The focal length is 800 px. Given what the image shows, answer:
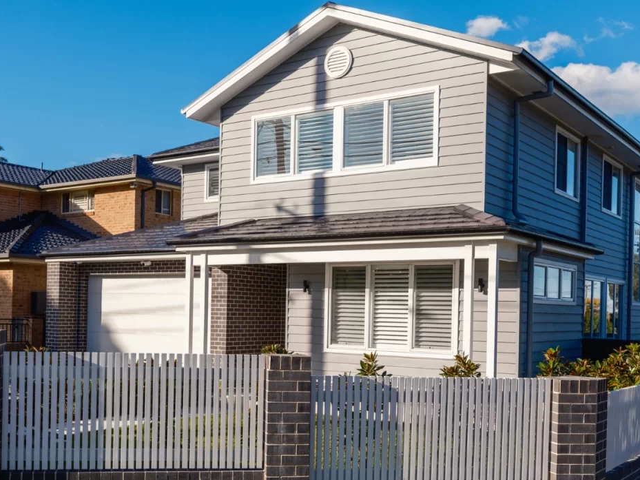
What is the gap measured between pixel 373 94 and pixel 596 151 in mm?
5900

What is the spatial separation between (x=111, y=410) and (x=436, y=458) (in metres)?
3.09

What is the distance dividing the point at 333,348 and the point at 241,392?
6.12 meters

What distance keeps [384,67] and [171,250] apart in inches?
219

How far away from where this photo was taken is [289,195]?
1379 cm

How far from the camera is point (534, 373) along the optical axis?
1250cm

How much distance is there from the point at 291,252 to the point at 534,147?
4.51 m

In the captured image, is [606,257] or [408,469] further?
[606,257]

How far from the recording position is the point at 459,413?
7.73m

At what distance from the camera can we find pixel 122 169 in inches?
993

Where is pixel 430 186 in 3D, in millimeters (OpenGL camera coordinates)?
(1649, 813, -12434)

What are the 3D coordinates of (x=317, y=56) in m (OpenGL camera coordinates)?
(-0.06, 3.09, -13.67)

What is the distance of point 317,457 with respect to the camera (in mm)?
7552

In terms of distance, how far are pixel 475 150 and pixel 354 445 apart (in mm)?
5842

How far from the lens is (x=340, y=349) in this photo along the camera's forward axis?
13.5 m

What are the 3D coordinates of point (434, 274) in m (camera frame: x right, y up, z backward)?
(1.76, -0.54, -12.80)

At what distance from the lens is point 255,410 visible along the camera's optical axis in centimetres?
755

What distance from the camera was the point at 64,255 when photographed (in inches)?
679

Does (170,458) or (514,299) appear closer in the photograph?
(170,458)

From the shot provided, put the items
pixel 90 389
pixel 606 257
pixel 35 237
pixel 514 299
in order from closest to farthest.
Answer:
pixel 90 389 → pixel 514 299 → pixel 606 257 → pixel 35 237

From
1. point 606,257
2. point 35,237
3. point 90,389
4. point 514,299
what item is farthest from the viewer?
point 35,237

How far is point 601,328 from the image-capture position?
17232 mm

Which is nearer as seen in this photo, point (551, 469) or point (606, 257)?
point (551, 469)
